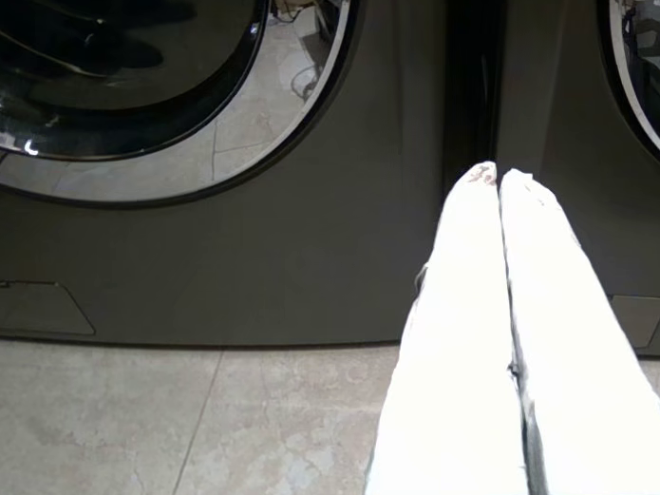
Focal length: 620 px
- Estimate depth: the spot at pixel (324,59). I need it in m.
- 0.539 m
- What margin of depth does the spot at pixel (44,416) have over the spot at pixel (423,235)? I need it in m.
- 0.194 m
- Find the distance between the spot at pixel (225,242) and the camera. I need it in m.
- 0.735 m
- Determine the distance from the spot at pixel (324,59) to the spot at pixel (319,414). I need it in m.
- 0.473 m
- Is the spot at pixel (64,337) further back in the scene than the spot at pixel (317,298)?
- Yes
- How far is the spot at pixel (319,414) from where the picture was taken? I need it in m.
- 0.828 m
